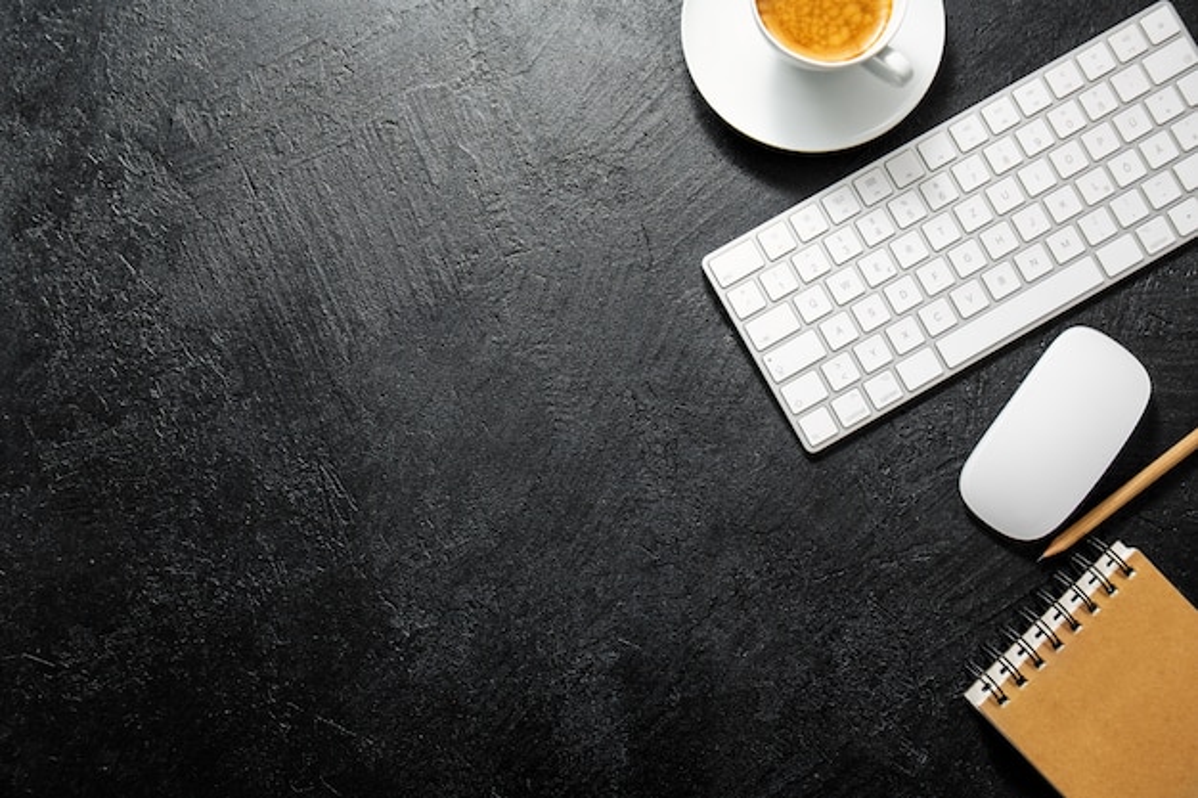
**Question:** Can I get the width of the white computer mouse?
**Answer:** 6.1 centimeters

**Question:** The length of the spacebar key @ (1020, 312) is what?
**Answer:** 9.3 centimeters

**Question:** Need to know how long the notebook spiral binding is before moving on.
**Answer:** 11.2 centimeters

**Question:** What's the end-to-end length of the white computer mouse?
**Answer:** 11.3 centimeters

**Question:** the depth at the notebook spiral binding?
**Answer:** 111.2 centimeters

